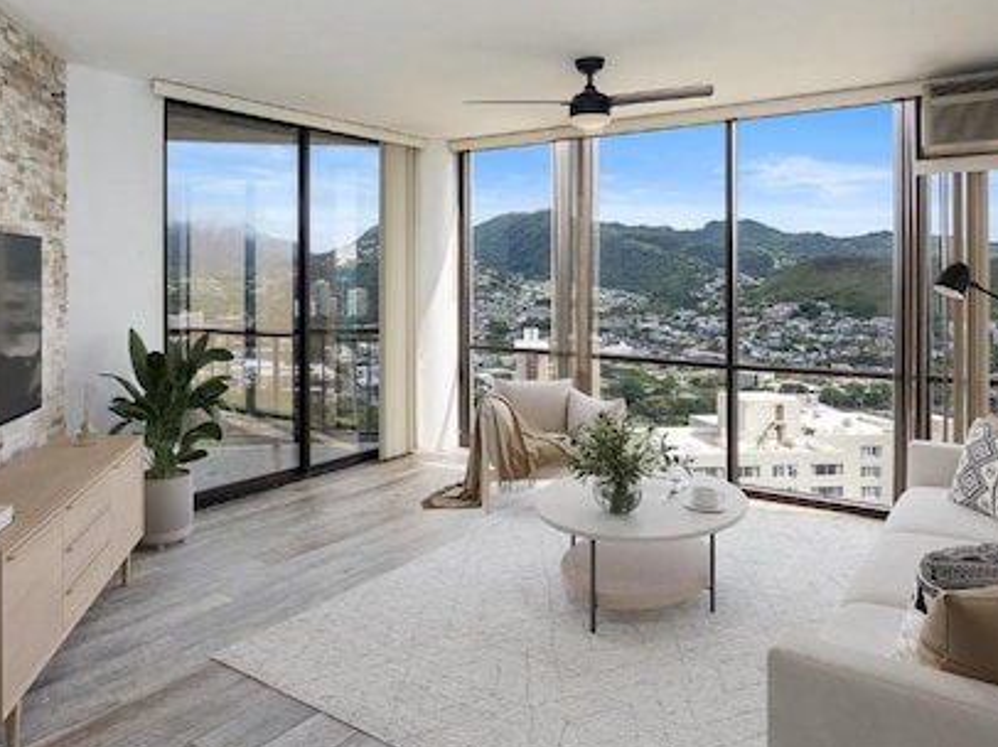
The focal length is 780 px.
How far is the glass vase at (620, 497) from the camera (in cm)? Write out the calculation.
Opposite edges: (592, 496), (643, 496)
Actual span ≈ 22.4 cm
Apparent span = 643 − 592 = 51 px
Distance = focal length × actual span ÷ apparent span = 780 × 22.4 ÷ 51 = 342.6 cm
